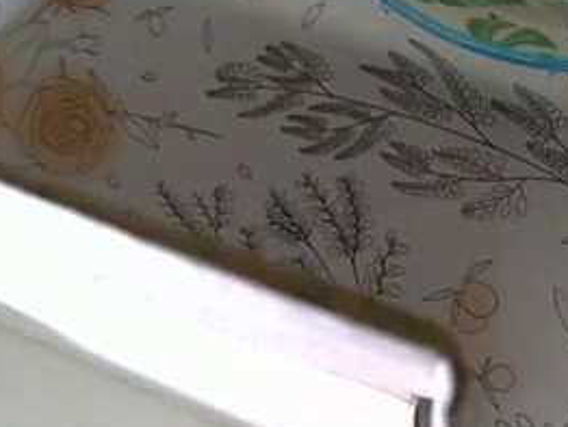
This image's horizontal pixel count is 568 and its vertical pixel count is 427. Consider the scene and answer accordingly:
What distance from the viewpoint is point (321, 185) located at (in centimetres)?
21.8

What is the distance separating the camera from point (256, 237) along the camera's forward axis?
225mm

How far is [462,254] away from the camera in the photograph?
206 millimetres

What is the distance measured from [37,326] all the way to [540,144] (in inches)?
5.63

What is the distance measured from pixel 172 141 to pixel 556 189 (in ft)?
0.330

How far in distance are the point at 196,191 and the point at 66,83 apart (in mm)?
47

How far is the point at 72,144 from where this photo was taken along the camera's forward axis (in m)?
0.241

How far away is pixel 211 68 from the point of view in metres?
0.226

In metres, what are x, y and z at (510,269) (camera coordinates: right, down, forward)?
(0.056, 0.014, 0.203)

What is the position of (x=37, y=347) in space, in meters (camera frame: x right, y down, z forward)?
(-0.067, 0.037, 0.244)

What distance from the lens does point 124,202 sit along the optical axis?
0.779ft

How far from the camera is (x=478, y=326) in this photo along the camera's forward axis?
8.14 inches

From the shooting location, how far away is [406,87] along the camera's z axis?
20.9 cm

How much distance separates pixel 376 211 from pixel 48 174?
0.092 metres

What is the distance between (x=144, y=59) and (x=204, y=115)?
0.074 ft

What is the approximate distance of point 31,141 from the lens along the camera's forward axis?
245mm

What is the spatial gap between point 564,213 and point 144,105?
11.3 cm

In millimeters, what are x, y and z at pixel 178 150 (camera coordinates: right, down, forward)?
(-27, -16, 231)
